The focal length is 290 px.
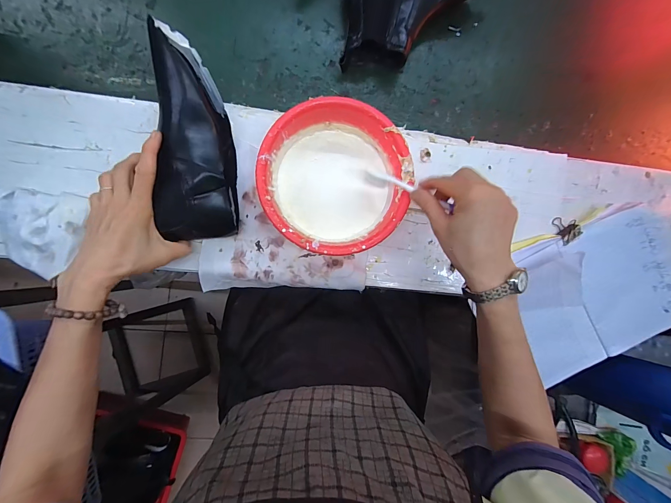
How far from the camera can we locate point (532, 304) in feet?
1.535

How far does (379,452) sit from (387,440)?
0.017 m

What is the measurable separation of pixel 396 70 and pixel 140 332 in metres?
1.206

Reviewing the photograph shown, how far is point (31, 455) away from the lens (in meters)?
0.278

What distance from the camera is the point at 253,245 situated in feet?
1.386

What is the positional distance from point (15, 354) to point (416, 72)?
2.238 feet

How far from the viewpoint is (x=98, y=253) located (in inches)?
12.41

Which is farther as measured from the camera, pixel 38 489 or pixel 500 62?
pixel 500 62

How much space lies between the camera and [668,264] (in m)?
0.464

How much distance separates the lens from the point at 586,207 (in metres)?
0.475

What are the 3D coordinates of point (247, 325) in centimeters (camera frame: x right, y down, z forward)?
(-14.8, 12.5, 49.3)

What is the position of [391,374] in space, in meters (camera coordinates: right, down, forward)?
(0.081, 0.181, 0.429)

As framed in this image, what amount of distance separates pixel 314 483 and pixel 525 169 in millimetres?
507

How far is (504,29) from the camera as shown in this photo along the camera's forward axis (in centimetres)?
52.0

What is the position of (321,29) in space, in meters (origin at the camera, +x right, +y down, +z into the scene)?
(-0.023, -0.359, 0.475)

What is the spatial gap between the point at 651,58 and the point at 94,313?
3.376 feet

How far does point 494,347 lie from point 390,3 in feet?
1.595

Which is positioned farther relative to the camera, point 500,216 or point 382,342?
point 382,342

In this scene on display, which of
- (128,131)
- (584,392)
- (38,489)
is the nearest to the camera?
(38,489)

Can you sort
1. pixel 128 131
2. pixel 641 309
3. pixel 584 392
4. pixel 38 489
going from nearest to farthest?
pixel 38 489, pixel 128 131, pixel 641 309, pixel 584 392

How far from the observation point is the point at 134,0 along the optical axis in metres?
0.450

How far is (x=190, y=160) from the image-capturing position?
1.140 ft

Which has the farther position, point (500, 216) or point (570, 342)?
point (570, 342)
